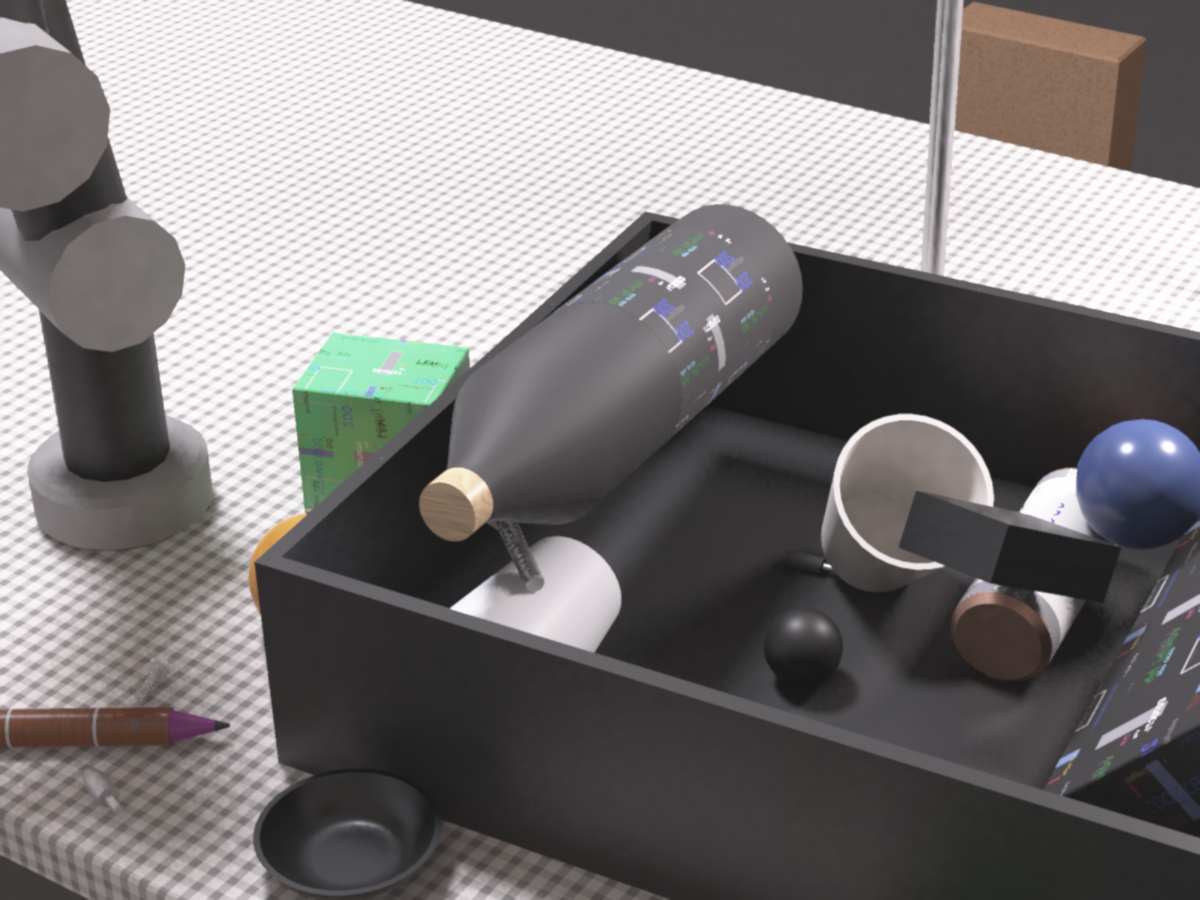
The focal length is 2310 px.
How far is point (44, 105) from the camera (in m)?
1.020
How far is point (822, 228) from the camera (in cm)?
160.3
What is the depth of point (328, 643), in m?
1.070
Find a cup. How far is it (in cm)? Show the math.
Position in the image: (887, 493)
Edge pixels: (839, 575), (955, 430)
Size in pixels = √((955 - 839)² + (575 - 430)²) = 186 px
Actual size ≈ 10.0 cm
Depth = focal length × actual size / size in pixels = 2310 × 10.0 / 186 = 124.2 cm
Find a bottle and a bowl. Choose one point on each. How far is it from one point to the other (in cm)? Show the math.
Bottle: at (614, 373), depth ≈ 112.0 cm
Bowl: at (347, 833), depth ≈ 108.1 cm
Gap in the image plane ≈ 25.0 cm
Depth gap = 112.0 - 108.1 = 3.9 cm
Straight-line distance = √(gap in the image plane² + depth gap²) = √(25.0² + 3.9²) = 25.3 cm
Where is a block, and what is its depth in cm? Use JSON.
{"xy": [1009, 547], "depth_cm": 105.8}
